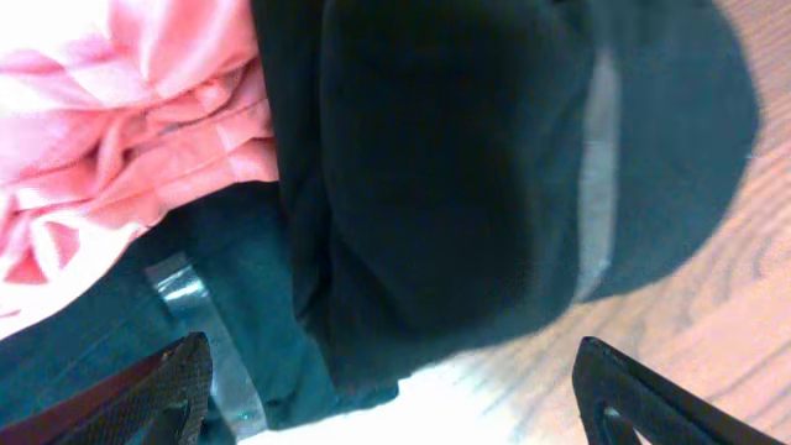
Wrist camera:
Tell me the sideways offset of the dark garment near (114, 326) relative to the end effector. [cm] Left by 8.4 cm
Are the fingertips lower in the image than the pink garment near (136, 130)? Yes
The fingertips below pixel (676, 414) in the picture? No
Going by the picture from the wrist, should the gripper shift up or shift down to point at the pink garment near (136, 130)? Up
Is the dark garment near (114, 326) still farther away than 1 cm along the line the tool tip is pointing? Yes
